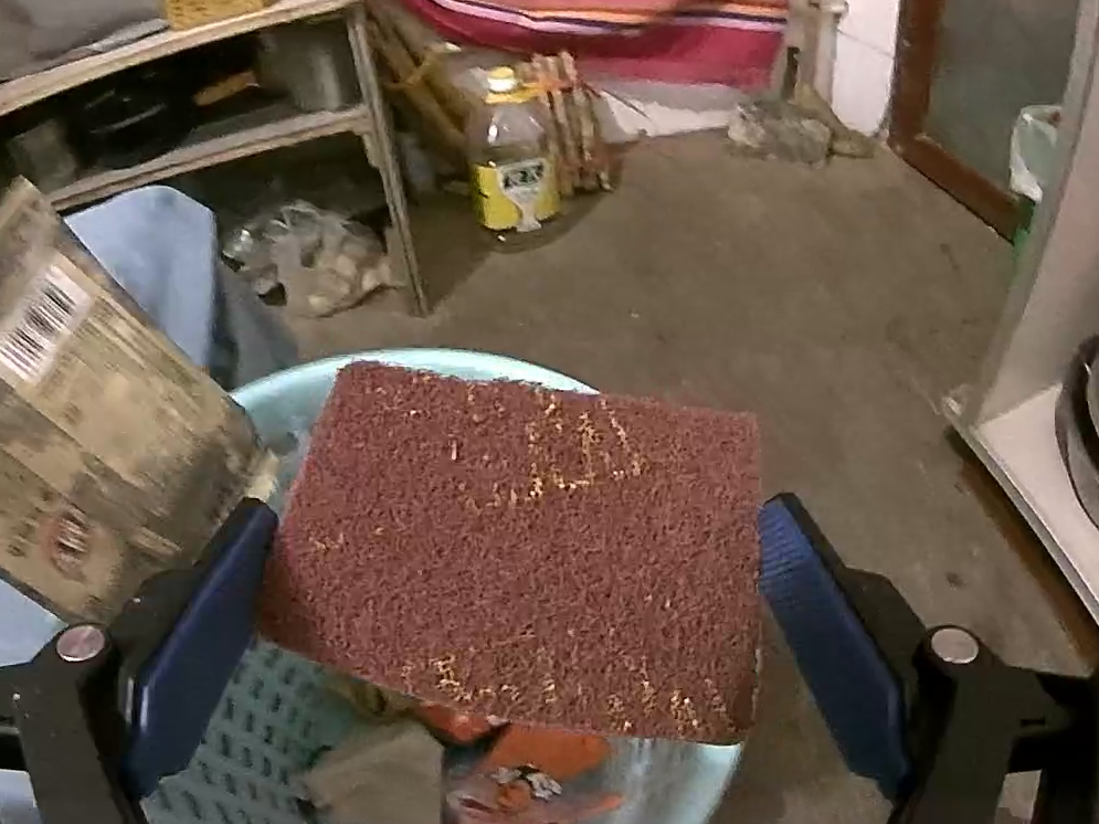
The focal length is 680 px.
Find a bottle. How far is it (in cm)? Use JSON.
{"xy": [513, 169], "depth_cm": 118.8}
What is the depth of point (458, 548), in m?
0.105
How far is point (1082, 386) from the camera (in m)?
0.540
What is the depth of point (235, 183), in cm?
117.7
